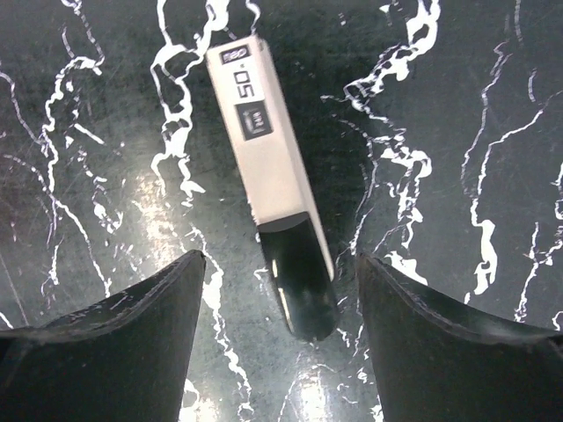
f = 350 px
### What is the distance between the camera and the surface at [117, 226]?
Depth: 20.7 cm.

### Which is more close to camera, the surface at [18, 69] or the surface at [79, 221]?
That's the surface at [18, 69].

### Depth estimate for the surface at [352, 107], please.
Approximately 19.0 cm.

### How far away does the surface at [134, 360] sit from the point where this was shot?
Close to 7.7 cm.

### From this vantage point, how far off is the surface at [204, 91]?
That's 18.5 cm.

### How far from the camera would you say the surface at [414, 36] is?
It's about 18.0 cm away.

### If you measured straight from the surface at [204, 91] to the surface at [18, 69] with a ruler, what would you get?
Around 9.7 cm, point to point.

